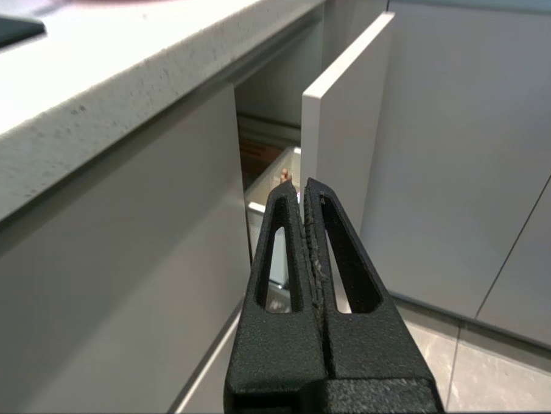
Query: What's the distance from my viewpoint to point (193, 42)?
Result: Roughly 0.284 m
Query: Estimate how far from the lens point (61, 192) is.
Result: Roughly 0.247 m
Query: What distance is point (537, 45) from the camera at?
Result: Roughly 0.566 m
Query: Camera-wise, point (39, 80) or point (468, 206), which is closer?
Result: Point (39, 80)
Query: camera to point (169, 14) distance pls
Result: Roughly 0.317 m
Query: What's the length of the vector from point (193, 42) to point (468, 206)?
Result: Roughly 0.671 m
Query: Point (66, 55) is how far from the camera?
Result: Roughly 0.253 m
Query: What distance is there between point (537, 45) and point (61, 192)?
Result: Roughly 0.633 m
